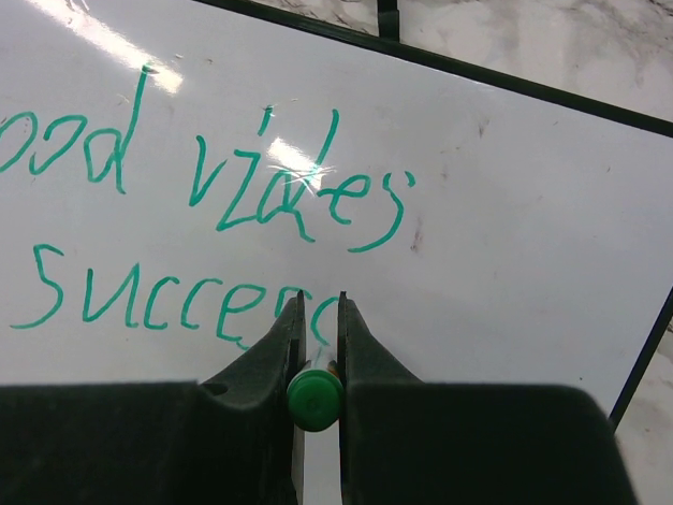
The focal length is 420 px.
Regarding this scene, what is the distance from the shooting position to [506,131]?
18.1cm

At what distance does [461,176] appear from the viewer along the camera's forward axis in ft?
0.610

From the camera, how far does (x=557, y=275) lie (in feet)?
0.622

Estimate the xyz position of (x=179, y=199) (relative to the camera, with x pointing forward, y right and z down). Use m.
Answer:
(0.195, -0.072, -0.025)

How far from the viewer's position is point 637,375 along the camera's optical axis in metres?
0.197

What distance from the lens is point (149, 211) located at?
7.79 inches

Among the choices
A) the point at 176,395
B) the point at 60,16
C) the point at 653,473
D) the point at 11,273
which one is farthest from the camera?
the point at 653,473

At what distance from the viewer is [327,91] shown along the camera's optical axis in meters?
0.184

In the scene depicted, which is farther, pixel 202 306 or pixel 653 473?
pixel 653 473

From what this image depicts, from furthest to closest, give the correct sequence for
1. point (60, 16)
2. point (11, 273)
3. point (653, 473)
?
point (653, 473)
point (11, 273)
point (60, 16)

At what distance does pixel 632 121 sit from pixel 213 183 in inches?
7.26

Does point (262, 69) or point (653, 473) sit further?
point (653, 473)

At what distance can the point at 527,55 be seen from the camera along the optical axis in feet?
0.903

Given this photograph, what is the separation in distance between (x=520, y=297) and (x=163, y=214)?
0.557ft

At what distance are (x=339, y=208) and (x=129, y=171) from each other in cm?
9.9

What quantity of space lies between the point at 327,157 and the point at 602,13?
0.750 feet

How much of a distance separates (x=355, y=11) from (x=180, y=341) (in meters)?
0.247

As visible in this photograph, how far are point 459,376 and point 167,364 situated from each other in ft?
0.469

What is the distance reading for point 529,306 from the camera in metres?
0.193

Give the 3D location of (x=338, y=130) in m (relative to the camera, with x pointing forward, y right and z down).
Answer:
(0.186, 0.001, -0.054)

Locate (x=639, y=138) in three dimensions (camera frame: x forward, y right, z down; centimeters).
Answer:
(17.7, 13.0, -4.9)

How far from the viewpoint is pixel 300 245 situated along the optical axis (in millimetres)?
195

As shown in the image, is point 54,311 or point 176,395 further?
point 54,311
